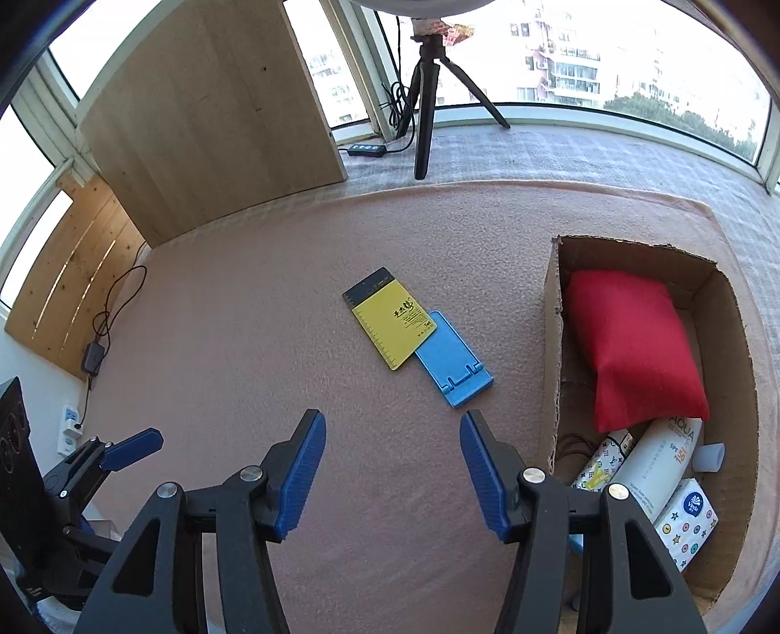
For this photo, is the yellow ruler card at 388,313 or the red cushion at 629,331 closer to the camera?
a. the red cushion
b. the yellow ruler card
a.
